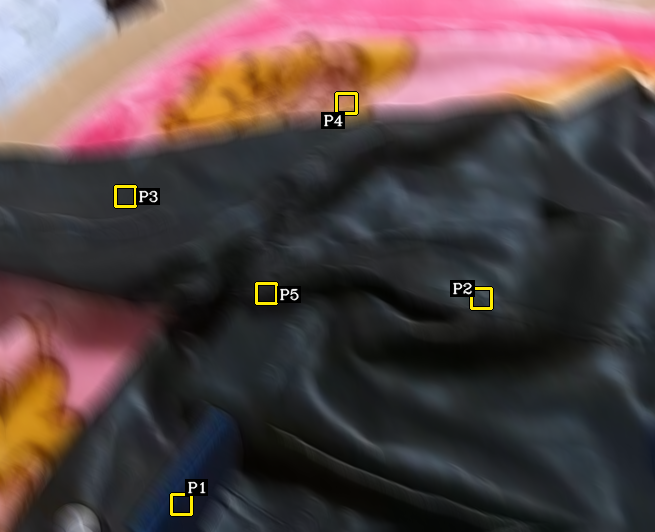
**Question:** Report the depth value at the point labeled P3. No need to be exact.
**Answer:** 33 centimetres

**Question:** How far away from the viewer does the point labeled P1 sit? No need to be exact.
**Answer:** 9 centimetres

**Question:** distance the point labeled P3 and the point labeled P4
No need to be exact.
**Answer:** 19 centimetres

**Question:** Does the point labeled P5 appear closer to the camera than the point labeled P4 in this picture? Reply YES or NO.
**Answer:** YES

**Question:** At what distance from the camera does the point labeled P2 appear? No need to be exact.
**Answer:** 19 centimetres

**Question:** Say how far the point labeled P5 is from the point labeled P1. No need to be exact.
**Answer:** 13 centimetres

